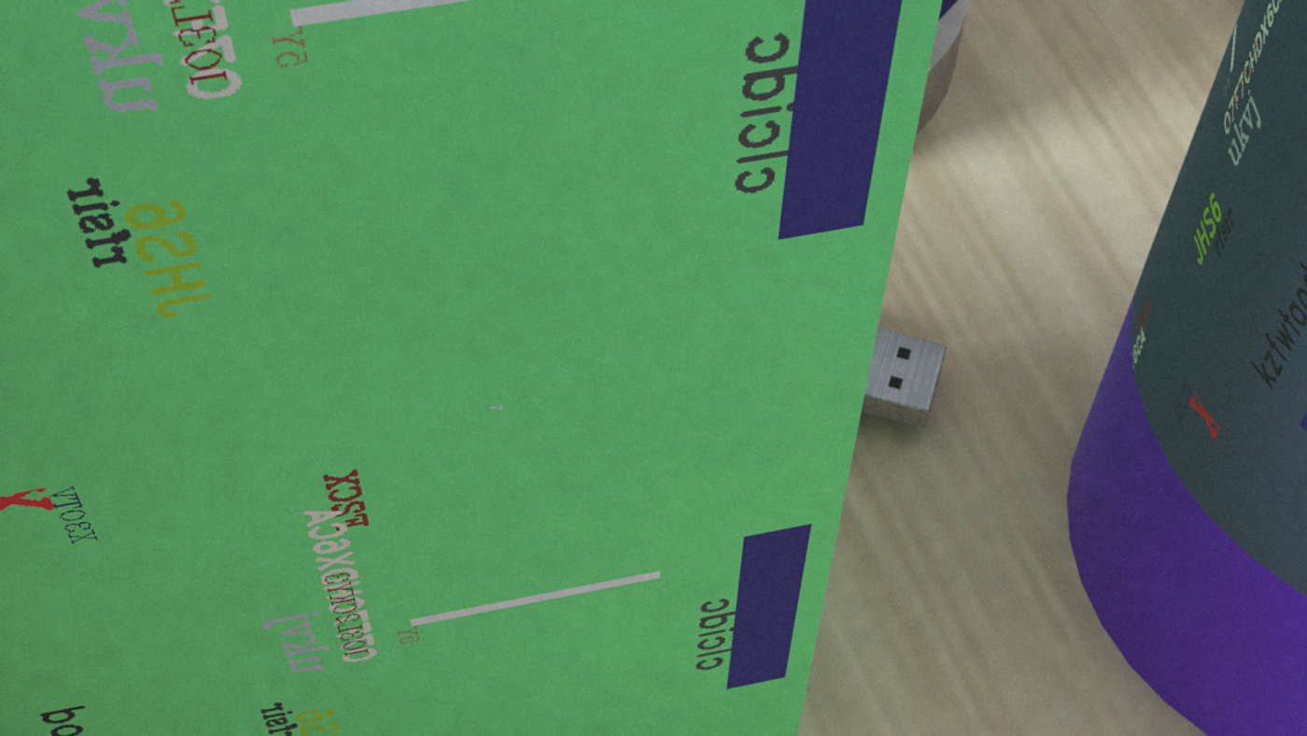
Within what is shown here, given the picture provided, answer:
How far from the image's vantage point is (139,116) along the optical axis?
0.12 meters

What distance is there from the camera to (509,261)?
0.14m

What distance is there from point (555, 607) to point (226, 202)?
7.2 centimetres

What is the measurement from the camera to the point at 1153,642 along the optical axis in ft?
0.80

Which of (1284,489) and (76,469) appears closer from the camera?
(76,469)

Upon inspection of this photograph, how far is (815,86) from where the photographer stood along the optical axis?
0.13m

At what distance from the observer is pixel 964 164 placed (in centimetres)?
30.0

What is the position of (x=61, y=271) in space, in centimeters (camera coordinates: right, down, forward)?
(-4.1, -0.7, 13.0)

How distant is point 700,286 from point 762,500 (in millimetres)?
37

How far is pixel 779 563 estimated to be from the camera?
0.19m

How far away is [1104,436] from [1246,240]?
0.06 meters

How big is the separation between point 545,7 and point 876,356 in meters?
0.16

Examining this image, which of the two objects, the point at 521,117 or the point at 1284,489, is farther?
the point at 1284,489

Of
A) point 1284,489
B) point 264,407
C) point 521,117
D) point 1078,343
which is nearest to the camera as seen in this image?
point 521,117

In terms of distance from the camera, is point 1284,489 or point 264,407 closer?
point 264,407

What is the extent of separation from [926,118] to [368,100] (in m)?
0.19

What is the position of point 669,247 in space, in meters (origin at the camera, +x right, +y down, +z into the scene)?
(0.001, -0.009, 0.144)

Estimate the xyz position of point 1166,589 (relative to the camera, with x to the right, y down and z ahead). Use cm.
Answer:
(6.3, 2.7, 23.4)

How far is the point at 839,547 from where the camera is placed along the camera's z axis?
0.854 feet

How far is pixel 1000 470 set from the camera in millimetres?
268

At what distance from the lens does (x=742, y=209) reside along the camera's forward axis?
142 mm

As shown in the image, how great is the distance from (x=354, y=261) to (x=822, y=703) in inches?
5.10

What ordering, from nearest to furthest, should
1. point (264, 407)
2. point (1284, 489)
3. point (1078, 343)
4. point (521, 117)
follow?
point (521, 117)
point (264, 407)
point (1284, 489)
point (1078, 343)
